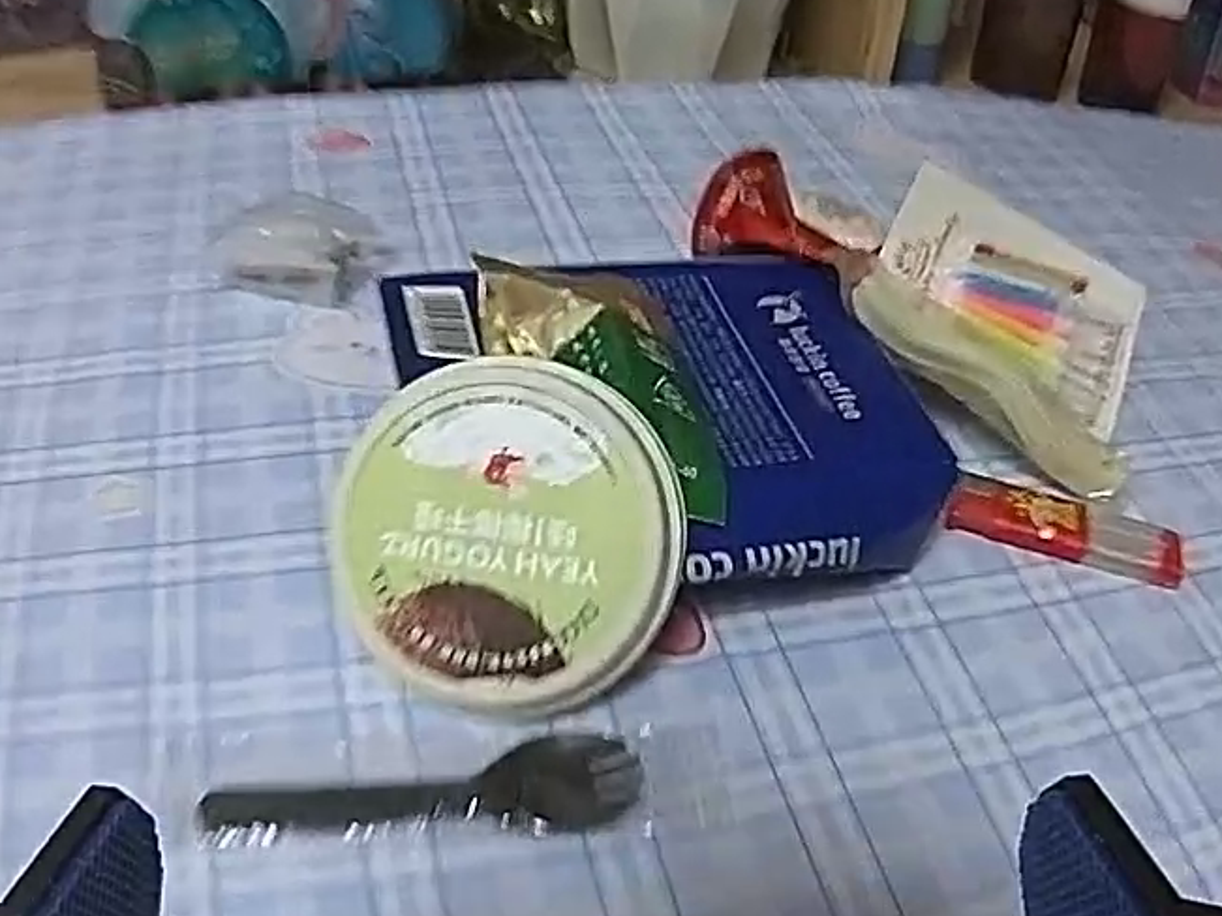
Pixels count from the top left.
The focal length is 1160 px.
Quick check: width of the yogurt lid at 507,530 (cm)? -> approximately 8.5 cm
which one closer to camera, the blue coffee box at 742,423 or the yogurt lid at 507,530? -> the yogurt lid
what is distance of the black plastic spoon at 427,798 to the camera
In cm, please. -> approximately 26.4 cm
